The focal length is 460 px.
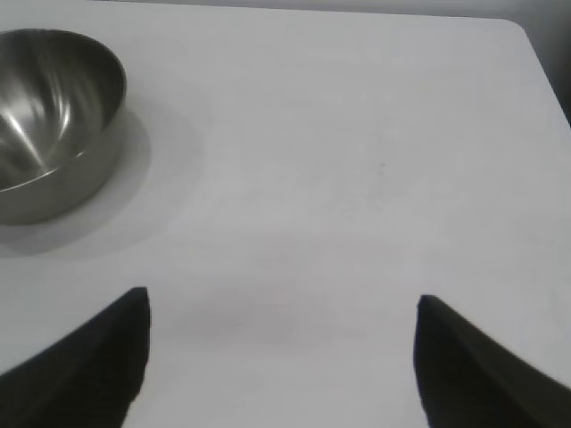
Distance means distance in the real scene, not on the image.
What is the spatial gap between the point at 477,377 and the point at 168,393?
27.3cm

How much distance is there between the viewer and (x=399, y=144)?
459 millimetres

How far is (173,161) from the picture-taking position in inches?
17.49

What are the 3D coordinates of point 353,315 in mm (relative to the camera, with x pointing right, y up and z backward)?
(49, -84, -346)

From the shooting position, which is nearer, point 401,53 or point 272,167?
point 272,167

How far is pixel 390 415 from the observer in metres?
0.30

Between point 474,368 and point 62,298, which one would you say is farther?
point 62,298

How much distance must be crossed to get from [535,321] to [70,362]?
0.35 meters

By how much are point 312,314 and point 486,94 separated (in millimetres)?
326

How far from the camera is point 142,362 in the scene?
0.10 meters

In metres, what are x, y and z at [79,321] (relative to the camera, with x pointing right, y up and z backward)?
(-0.155, -0.087, -0.343)

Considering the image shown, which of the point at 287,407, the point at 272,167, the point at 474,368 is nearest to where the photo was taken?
the point at 474,368

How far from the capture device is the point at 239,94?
0.51 m

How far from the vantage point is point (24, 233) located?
39.2 centimetres

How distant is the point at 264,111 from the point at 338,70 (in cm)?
10.9

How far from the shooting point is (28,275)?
36.7cm

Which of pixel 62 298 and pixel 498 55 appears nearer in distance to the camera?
pixel 62 298

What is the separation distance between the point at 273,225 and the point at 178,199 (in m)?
0.09

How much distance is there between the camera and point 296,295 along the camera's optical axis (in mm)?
356

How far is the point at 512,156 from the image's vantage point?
449mm

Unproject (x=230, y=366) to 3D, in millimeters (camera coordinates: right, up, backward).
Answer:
(-41, -114, -322)

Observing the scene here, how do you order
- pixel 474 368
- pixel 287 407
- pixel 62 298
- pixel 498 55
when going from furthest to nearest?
1. pixel 498 55
2. pixel 62 298
3. pixel 287 407
4. pixel 474 368

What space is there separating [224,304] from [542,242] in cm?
26.9
